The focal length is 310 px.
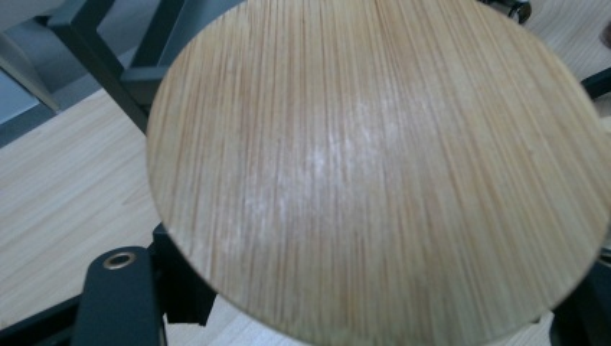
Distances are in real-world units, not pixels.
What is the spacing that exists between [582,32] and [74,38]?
458mm

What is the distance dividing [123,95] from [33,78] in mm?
1721

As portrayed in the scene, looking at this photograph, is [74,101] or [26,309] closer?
[26,309]

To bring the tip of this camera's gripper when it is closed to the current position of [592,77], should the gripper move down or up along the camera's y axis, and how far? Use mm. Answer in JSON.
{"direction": "up", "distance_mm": 88}

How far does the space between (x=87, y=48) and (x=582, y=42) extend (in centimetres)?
44.1

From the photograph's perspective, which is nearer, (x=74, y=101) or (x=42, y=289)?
(x=42, y=289)

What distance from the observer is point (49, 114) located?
136.6 centimetres

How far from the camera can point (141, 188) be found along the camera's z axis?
0.276 meters

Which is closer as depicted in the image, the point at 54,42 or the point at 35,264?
the point at 35,264

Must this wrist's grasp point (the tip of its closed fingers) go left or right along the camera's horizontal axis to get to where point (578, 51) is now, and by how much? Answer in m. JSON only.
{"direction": "right", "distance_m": 0.272}

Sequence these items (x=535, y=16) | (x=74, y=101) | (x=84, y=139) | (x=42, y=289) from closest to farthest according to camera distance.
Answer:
(x=42, y=289) < (x=84, y=139) < (x=535, y=16) < (x=74, y=101)

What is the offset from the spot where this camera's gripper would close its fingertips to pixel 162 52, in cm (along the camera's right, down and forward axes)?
(-11.4, -9.5, 11.3)

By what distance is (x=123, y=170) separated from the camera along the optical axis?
0.289m

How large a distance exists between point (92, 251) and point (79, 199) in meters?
0.058

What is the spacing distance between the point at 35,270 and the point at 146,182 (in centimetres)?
10.4

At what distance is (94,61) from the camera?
15.1cm

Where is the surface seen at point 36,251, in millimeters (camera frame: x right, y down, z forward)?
(-219, 64, 253)

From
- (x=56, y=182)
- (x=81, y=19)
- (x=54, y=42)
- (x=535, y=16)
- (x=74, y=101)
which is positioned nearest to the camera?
(x=81, y=19)

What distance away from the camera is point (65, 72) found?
154.1cm

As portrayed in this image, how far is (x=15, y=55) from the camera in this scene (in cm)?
142.6

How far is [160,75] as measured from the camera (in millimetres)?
159

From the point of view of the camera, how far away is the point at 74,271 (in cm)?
24.0

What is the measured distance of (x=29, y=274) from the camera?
0.796 feet

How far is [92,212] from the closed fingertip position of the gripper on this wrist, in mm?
248

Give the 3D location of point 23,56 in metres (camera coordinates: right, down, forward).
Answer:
(-1.436, -0.594, 1.584)

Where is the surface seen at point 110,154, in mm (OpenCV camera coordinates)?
(-190, -18, 301)

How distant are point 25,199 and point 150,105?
21.4cm
